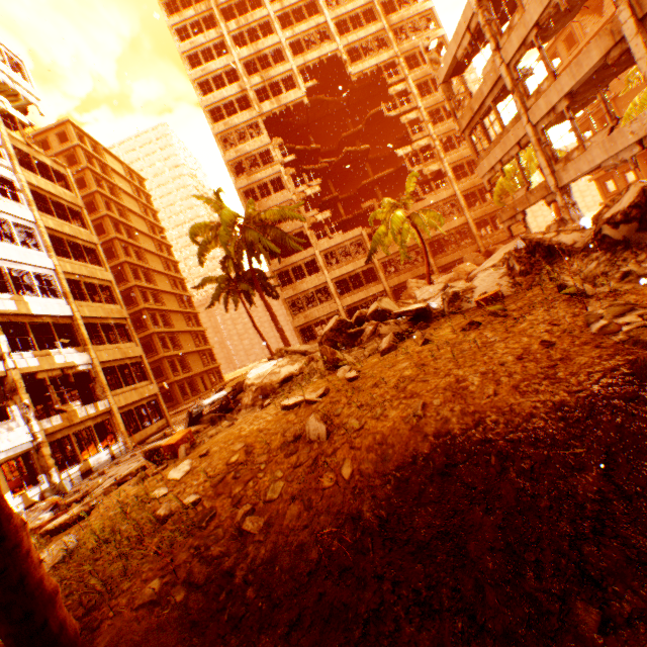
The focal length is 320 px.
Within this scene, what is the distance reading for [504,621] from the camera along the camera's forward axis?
2.60 metres

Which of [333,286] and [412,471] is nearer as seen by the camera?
[412,471]

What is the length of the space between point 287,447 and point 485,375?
3.22 metres

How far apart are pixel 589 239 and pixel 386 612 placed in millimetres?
6318

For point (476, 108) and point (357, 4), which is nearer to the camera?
point (476, 108)

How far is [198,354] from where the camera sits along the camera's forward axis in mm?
47438

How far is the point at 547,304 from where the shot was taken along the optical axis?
17.6 ft

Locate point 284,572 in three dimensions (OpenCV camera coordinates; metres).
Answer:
(-0.43, 2.74, 3.55)

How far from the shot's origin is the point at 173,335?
1658 inches

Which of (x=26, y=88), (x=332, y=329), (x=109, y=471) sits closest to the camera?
(x=332, y=329)

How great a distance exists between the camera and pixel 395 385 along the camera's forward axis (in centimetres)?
534

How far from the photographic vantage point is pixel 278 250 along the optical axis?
60.6 ft

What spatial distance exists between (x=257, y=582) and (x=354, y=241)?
31008 mm

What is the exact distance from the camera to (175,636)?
10.9 feet

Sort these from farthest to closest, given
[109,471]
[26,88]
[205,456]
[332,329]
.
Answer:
[26,88] → [109,471] → [332,329] → [205,456]

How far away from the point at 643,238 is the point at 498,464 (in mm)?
4292

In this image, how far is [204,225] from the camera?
1948 centimetres

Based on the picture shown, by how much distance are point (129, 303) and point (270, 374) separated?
40715 mm

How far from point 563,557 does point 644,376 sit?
200 centimetres

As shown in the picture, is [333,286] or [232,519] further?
[333,286]

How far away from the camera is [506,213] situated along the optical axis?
18547 mm

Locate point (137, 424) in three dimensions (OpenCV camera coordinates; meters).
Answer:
(-12.02, 6.52, 20.97)

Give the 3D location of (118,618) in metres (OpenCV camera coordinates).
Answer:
(-2.23, 3.21, 3.52)
